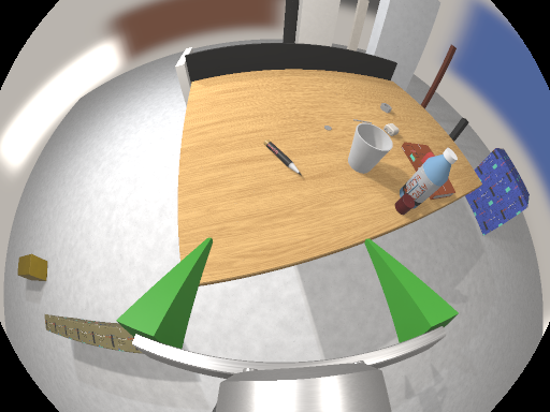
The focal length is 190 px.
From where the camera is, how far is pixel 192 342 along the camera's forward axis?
65.2 cm

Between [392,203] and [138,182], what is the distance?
1.43 metres

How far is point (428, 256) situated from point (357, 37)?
2517 millimetres

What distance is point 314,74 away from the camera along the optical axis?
0.65m

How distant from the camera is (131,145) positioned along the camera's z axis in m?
1.25

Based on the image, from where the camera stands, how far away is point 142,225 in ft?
3.01

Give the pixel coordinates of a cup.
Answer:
(365, 152)

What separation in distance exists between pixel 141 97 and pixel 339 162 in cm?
268.8

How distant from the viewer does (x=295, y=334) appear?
2.323 feet

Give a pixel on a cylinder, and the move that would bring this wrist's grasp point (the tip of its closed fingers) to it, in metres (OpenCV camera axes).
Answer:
(404, 204), offset (0.256, -0.027, 0.197)

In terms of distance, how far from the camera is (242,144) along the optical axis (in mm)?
411

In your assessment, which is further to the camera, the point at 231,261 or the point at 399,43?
the point at 399,43

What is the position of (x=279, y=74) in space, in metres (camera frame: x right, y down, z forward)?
(0.020, -0.539, 0.628)

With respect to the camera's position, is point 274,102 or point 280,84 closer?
point 274,102

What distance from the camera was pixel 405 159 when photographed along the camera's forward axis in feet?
1.40

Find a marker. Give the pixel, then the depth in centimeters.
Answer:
(280, 156), 37.9 centimeters

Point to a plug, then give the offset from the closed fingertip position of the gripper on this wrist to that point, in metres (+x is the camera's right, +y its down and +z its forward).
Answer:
(391, 129), offset (0.344, -0.258, 0.334)

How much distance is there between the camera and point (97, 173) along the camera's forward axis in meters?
1.10

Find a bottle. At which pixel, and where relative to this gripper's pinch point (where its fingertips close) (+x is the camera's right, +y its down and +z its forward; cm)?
(429, 177), offset (28.8, -7.9, 14.9)

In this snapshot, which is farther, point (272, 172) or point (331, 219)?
point (272, 172)

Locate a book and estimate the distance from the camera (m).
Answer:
(416, 162), 0.402 m

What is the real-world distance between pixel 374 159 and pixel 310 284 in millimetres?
684

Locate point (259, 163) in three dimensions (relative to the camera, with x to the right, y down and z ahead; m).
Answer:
(-0.033, -0.090, 0.384)
